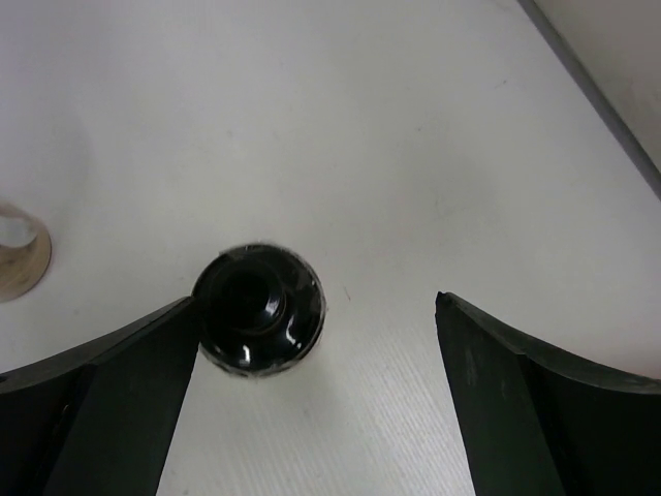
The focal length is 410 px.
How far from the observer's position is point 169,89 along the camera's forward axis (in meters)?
0.31

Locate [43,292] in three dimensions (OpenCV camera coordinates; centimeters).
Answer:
(-18.8, 2.7, 26.3)

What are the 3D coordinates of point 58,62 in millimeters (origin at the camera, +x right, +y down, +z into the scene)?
(-210, -144, 308)

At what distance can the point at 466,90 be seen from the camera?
34.2 cm

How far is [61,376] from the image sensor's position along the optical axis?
7.8 centimetres

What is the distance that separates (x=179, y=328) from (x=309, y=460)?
0.548 ft

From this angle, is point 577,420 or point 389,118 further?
point 389,118

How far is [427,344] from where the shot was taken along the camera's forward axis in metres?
0.28

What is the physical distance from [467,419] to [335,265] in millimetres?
181

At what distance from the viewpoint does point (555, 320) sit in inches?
11.62

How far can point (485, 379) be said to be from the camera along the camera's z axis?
3.98 inches

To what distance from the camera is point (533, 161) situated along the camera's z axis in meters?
0.33

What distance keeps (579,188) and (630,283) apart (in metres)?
0.08

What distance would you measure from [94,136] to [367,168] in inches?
7.94

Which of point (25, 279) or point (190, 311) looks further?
point (25, 279)

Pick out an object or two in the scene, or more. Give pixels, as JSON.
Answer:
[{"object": "black-capped bottle", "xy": [258, 309]}]

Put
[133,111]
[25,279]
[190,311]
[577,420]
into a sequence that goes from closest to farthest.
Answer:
[577,420] → [190,311] → [25,279] → [133,111]

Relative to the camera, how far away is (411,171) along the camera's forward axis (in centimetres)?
31.5
